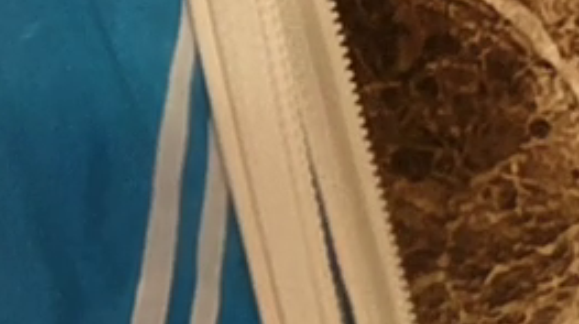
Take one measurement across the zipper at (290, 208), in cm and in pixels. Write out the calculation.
Actual size ≈ 2.0 cm
Edges: (240, 220), (382, 189)
Apparent size = √((382 - 240)² + (220 - 189)²) = 145 px
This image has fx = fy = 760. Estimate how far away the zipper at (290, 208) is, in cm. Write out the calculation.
Distance from the camera = focal length · actual size / apparent size = 760 · 2.0 / 145 = 10.5 cm
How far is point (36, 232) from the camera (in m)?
0.10
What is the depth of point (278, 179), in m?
0.10
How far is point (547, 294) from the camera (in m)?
0.12
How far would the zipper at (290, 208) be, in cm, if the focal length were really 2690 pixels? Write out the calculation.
Distance from the camera = focal length · actual size / apparent size = 2690 · 2.0 / 145 = 37.1 cm
